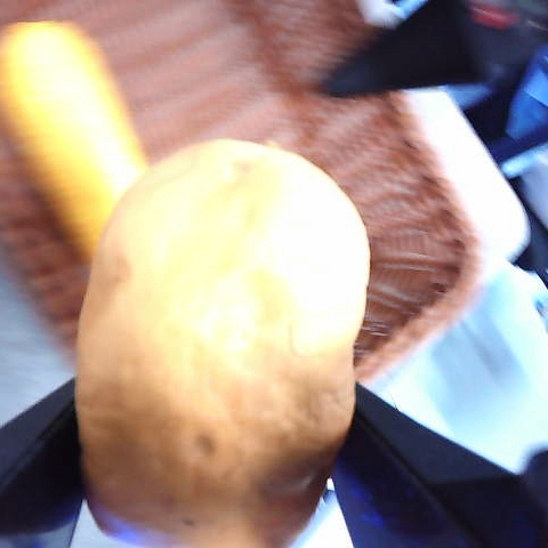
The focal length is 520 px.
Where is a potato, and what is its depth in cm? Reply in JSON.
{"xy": [224, 307], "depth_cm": 9.2}
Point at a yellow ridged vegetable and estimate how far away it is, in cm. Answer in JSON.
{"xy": [54, 94], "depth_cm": 23.6}
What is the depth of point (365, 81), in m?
0.257
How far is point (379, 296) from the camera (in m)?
0.326
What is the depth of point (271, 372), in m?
0.096
